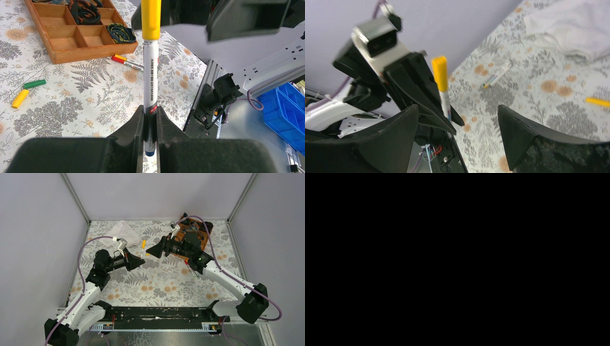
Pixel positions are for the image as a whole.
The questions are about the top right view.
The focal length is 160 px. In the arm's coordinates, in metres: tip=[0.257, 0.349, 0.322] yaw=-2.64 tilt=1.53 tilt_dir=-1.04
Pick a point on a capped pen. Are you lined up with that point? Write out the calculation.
Capped pen: at (441, 77)
Spot straight below the gripper: (548, 161)
Gap right in the picture ~ -0.002 m
Gap up in the picture ~ 0.022 m
Picture right, in the arm's axes = (cos(yaw), sin(yaw)) = (cos(-2.64), sin(-2.64)) = (-0.877, -0.481)
Picture up, in the arm's axes = (-sin(yaw), cos(yaw)) = (0.481, -0.877)
Move = gap right * picture right + gap up * picture up = -0.002 * (-0.877, -0.481) + 0.022 * (0.481, -0.877) = (0.012, -0.018) m
New position = tip + move = (0.257, 0.349) + (0.012, -0.018) = (0.269, 0.331) m
Distance to move = sqrt(0.012**2 + (-0.018)**2) = 0.022 m
Lined up (within 0.02 m)? 0.022 >= 0.02, so no
